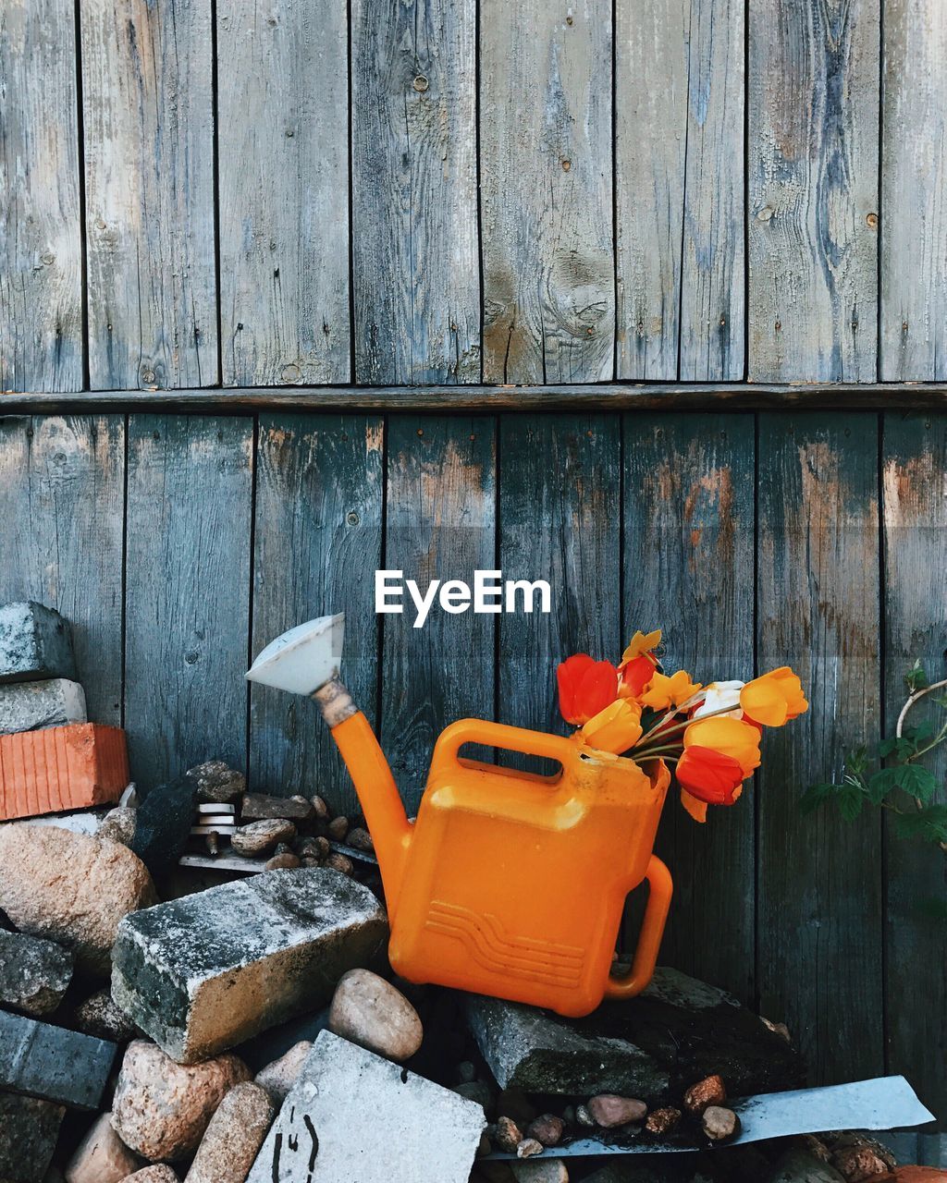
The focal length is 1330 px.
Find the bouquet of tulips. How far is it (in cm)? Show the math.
Pixel: (677, 717)
Edge pixels: (559, 689), (779, 726)
Apparent size = sqrt((779 - 559)^2 + (726 - 689)^2) = 223 px
Actual size ≈ 19.8 cm
Distance = focal length * actual size / apparent size = 1330 * 19.8 / 223 = 118.1 cm
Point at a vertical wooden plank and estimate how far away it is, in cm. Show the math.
Pixel: (814, 746)
Edge pixels: (818, 414), (823, 1081)
Apparent size = sqrt((823 - 818)^2 + (1081 - 414)^2) = 667 px
Actual size ≈ 71.5 cm
Distance = focal length * actual size / apparent size = 1330 * 71.5 / 667 = 142.6 cm
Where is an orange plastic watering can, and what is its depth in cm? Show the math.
Pixel: (499, 847)
Edge pixels: (265, 652), (649, 979)
Apparent size = sqrt((649 - 265)^2 + (979 - 652)^2) = 504 px
Actual size ≈ 44.1 cm
Distance = focal length * actual size / apparent size = 1330 * 44.1 / 504 = 116.4 cm
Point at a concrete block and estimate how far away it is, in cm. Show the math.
Pixel: (241, 957)
Edge pixels: (118, 1002), (381, 908)
Apparent size = sqrt((381 - 118)^2 + (1002 - 908)^2) = 279 px
Actual size ≈ 24.4 cm
Distance = focal length * actual size / apparent size = 1330 * 24.4 / 279 = 116.3 cm
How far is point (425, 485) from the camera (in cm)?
143.6
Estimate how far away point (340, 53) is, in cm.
141.2
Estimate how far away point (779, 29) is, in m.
1.410
